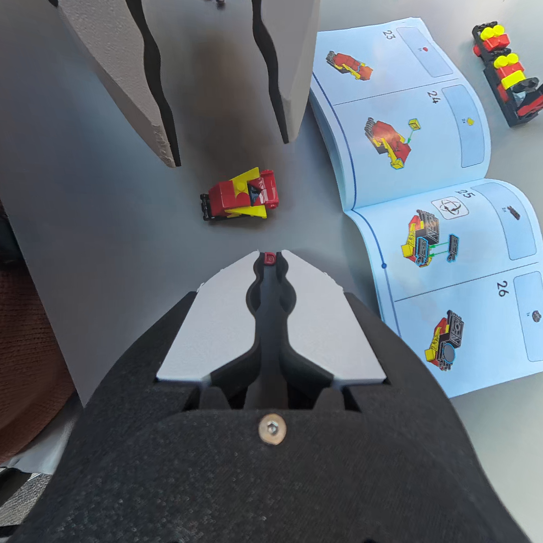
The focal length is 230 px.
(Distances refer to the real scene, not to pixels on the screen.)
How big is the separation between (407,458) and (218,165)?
6.52 inches

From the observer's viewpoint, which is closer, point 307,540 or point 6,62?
point 307,540

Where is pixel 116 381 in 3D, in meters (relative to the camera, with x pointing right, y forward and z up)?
(-0.042, 0.062, -0.030)

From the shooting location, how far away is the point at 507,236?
0.443ft

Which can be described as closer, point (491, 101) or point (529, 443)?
point (529, 443)

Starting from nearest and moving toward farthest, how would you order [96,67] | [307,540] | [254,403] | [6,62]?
1. [307,540]
2. [96,67]
3. [254,403]
4. [6,62]

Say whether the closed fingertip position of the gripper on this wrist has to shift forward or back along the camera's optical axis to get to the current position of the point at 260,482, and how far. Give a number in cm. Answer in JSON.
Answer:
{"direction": "back", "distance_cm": 10.1}

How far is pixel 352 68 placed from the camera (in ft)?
0.502

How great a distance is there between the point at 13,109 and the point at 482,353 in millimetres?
340

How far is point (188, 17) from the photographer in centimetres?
16.6

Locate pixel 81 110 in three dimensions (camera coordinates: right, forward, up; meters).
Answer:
(-0.129, 0.154, 0.109)

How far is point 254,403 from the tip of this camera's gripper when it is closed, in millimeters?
89

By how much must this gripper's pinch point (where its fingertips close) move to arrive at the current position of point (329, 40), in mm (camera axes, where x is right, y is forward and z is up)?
(41, 19, 154)

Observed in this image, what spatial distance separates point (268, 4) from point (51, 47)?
18.1 cm

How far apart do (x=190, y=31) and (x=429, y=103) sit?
0.173 metres

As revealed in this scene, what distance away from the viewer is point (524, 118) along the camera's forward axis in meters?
0.160

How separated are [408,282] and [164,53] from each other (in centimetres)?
22.7

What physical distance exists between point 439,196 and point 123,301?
20.9 centimetres

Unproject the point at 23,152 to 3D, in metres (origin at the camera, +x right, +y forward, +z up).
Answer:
(-0.162, 0.149, 0.078)

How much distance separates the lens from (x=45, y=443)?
0.228m

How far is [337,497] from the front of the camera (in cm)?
4.1

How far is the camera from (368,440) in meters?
0.048

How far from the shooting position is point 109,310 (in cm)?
13.9

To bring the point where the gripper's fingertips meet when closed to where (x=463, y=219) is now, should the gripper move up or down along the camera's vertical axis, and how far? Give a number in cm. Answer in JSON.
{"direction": "up", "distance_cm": 2.1}

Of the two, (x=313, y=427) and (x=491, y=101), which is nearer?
(x=313, y=427)

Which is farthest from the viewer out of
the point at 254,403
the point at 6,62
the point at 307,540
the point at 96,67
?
the point at 6,62

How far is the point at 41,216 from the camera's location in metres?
0.144
